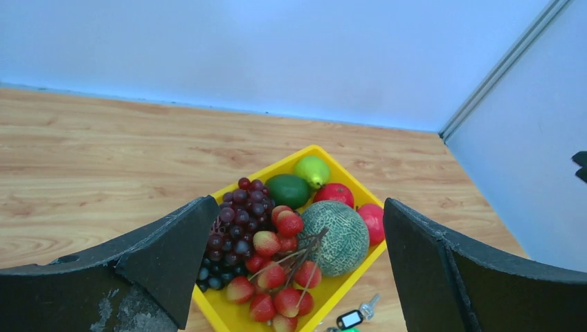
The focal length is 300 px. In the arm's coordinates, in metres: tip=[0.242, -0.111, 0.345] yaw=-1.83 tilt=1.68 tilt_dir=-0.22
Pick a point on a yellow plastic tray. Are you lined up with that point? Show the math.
Yellow plastic tray: at (229, 315)
Going straight down, the gripper lands: below the picture
Gap right in the picture: about 0.007 m
Gap up in the picture: about 0.060 m
Picture right, in the arm's axes = (cos(yaw), sin(yaw)) = (cos(-1.83), sin(-1.83)) = (-0.256, -0.967)
Picture up, in the arm's axes = (-sin(yaw), cos(yaw)) = (0.967, -0.256)
Move = gap right * picture right + gap up * picture up = 0.007 * (-0.256, -0.967) + 0.060 * (0.967, -0.256) = (0.056, -0.022) m
Goal = tip + move = (0.242, -0.111) + (0.056, -0.022) = (0.298, -0.133) m
Distance to move = sqrt(0.056^2 + (-0.022)^2) = 0.060 m
Lined up (within 0.02 m)? 0.060 >= 0.02, so no
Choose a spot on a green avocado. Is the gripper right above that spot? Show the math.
Green avocado: at (290, 193)
Going straight down, the gripper lands: below the picture
Gap right in the picture: about 0.074 m
Gap up in the picture: about 0.255 m
Picture right, in the arm's axes = (cos(yaw), sin(yaw)) = (cos(-1.83), sin(-1.83)) = (-0.256, -0.967)
Picture up, in the arm's axes = (-sin(yaw), cos(yaw)) = (0.967, -0.256)
Move = gap right * picture right + gap up * picture up = 0.074 * (-0.256, -0.967) + 0.255 * (0.967, -0.256) = (0.228, -0.137) m
Goal = tip + move = (0.242, -0.111) + (0.228, -0.137) = (0.470, -0.248) m
Distance to move = sqrt(0.228^2 + (-0.137)^2) = 0.266 m
Lined up (within 0.02 m)? 0.266 >= 0.02, so no
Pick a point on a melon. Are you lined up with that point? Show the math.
Melon: at (341, 254)
Going straight down, the gripper lands: below the picture
Gap right in the picture: about 0.142 m
Gap up in the picture: about 0.127 m
Picture right, in the arm's axes = (cos(yaw), sin(yaw)) = (cos(-1.83), sin(-1.83)) = (-0.256, -0.967)
Picture up, in the arm's axes = (-sin(yaw), cos(yaw)) = (0.967, -0.256)
Move = gap right * picture right + gap up * picture up = 0.142 * (-0.256, -0.967) + 0.127 * (0.967, -0.256) = (0.086, -0.170) m
Goal = tip + move = (0.242, -0.111) + (0.086, -0.170) = (0.328, -0.281) m
Distance to move = sqrt(0.086^2 + (-0.170)^2) = 0.191 m
Lined up (within 0.02 m)? 0.191 >= 0.02, so no
